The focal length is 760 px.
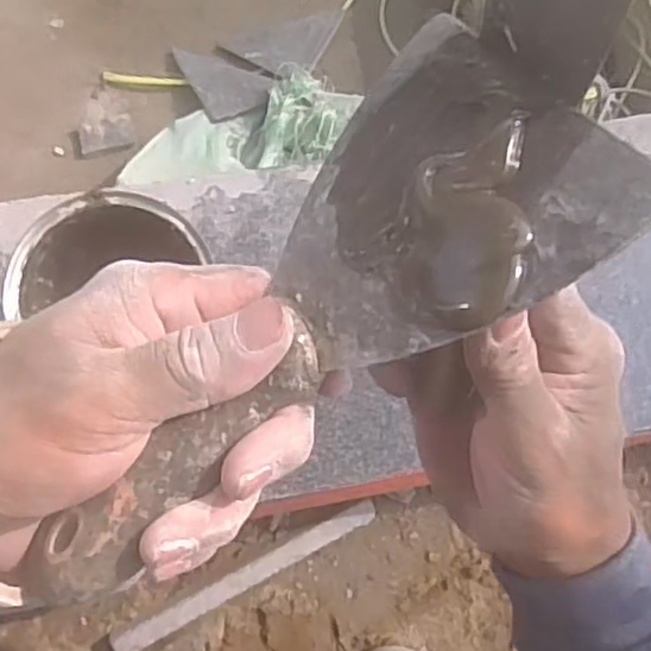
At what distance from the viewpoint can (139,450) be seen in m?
0.208

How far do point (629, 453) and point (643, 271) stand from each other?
0.653ft

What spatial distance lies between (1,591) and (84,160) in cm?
148.2

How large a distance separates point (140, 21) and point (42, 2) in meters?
0.221

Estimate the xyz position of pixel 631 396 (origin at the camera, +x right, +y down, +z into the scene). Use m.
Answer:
(0.206, 0.048, 0.514)

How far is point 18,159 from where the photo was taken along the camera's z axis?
157.9 cm

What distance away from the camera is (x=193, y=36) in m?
1.662

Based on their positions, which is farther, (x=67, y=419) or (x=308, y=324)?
(x=308, y=324)

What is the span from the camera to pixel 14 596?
8.58 inches

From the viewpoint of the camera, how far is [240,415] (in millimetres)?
208

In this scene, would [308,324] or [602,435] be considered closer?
[308,324]

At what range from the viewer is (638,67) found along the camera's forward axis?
6.068 feet

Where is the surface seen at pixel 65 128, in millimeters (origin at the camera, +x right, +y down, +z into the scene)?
(-543, -411, 1579)

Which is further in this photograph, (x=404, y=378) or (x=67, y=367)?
(x=404, y=378)

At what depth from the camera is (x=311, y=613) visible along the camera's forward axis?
61.1 centimetres

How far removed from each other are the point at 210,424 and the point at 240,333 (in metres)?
0.028

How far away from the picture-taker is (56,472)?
191mm

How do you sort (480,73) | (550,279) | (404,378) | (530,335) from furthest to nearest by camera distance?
(404,378), (530,335), (480,73), (550,279)

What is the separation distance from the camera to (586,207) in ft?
0.603

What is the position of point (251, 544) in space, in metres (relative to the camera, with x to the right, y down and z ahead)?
(-0.060, 0.178, 0.610)

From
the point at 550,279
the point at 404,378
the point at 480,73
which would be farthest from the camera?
the point at 404,378

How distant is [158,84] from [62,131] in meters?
0.224

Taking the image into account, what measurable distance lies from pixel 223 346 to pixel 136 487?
0.156 feet
